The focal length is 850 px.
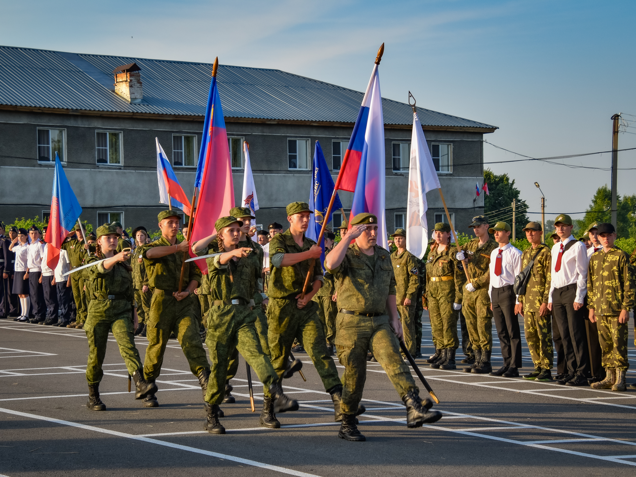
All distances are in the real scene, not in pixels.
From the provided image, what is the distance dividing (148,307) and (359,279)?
749cm

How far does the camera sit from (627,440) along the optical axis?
7.79 m

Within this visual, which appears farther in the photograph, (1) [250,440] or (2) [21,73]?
(2) [21,73]

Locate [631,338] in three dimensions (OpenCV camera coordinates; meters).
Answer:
(6.45, 2.05, 17.65)

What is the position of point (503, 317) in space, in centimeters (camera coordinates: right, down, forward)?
(267, 113, 1233)

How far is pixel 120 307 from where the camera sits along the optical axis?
946 cm

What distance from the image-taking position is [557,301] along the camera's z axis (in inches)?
452

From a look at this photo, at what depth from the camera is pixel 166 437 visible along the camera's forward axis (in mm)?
7654

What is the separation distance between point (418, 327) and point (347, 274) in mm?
6512

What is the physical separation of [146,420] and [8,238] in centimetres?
1503

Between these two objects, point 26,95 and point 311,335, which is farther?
point 26,95

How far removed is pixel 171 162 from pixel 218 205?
89.3 feet

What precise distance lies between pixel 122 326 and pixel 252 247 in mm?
1939

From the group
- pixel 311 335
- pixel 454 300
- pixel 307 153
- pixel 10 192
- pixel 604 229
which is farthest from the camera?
pixel 307 153

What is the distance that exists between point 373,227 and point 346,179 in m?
1.36

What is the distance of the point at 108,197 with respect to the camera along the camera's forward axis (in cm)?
3579

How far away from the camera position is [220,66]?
4475 centimetres

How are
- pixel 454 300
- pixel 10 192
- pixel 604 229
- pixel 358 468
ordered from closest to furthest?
pixel 358 468 < pixel 604 229 < pixel 454 300 < pixel 10 192

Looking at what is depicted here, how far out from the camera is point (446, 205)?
44.6m

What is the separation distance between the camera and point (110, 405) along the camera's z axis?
937 centimetres

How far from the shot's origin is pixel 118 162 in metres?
36.0

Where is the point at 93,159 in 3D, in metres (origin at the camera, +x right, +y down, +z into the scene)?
(-9.30, -3.26, 35.25)

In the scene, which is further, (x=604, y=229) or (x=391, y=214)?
(x=391, y=214)
